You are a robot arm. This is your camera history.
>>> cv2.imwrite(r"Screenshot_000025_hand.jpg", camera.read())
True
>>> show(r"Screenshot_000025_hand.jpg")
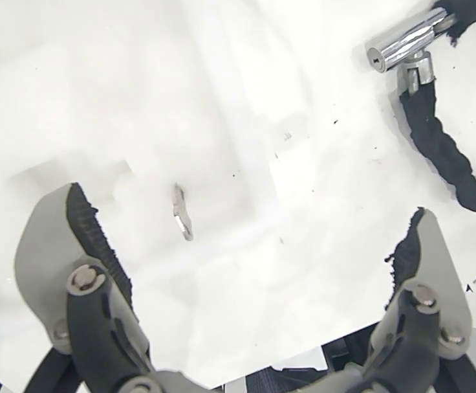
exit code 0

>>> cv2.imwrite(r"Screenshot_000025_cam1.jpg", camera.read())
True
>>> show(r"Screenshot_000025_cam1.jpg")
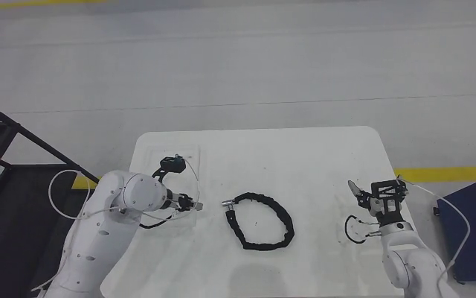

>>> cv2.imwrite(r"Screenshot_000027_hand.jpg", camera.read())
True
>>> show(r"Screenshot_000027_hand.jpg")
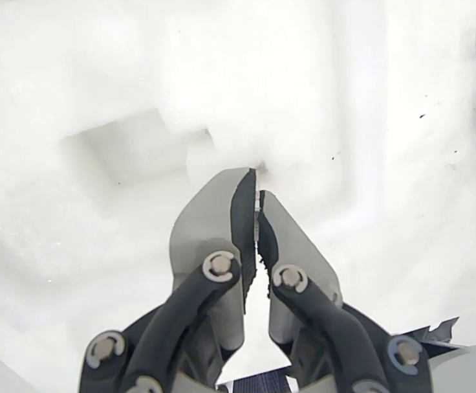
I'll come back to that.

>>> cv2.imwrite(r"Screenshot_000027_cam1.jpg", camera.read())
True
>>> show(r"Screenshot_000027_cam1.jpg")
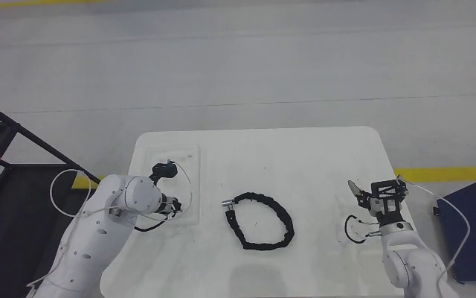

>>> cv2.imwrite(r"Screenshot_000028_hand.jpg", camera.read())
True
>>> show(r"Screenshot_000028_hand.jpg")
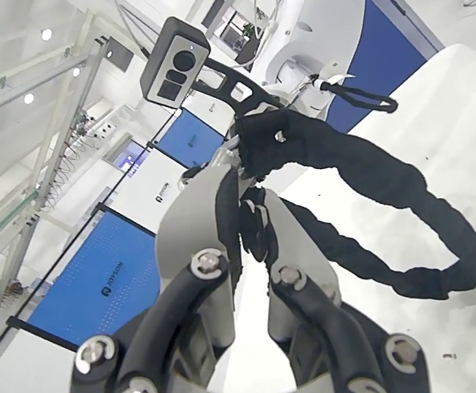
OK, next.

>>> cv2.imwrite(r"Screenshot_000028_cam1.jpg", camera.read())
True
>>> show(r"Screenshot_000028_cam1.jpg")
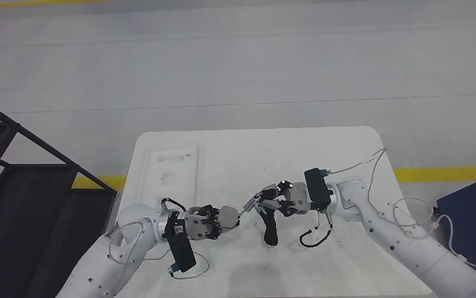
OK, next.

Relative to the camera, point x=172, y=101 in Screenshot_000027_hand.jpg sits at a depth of 15.2 cm.
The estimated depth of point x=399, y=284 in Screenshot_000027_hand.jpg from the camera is 26.1 cm.
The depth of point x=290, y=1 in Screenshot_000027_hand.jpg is 13.4 cm.
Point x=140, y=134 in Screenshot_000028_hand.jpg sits 655.3 cm from the camera.
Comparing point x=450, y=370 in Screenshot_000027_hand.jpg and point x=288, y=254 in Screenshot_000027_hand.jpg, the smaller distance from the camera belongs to point x=288, y=254 in Screenshot_000027_hand.jpg.
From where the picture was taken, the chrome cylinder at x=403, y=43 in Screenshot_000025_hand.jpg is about 17.7 cm away.
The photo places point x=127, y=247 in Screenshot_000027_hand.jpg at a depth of 19.9 cm.
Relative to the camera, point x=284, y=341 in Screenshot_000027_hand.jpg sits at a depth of 9.2 cm.
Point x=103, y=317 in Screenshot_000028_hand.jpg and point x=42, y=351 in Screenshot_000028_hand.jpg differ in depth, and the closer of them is point x=42, y=351 in Screenshot_000028_hand.jpg.
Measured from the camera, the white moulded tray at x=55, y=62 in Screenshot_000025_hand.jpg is 15.3 cm away.
